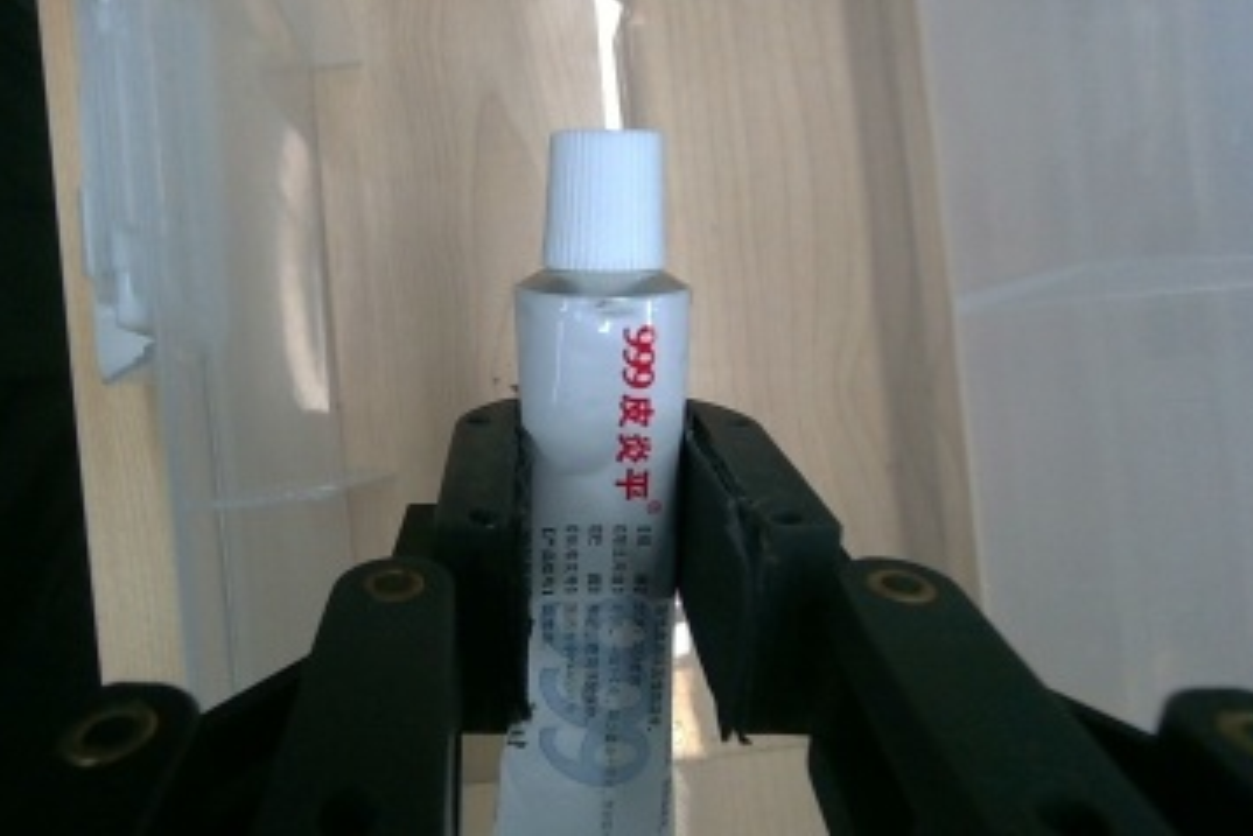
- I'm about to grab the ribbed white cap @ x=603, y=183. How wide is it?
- My estimate is 1.4cm.
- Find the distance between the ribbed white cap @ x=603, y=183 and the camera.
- I'd say 8.9cm.
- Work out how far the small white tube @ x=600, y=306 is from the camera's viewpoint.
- The small white tube @ x=600, y=306 sits about 8.7cm away.
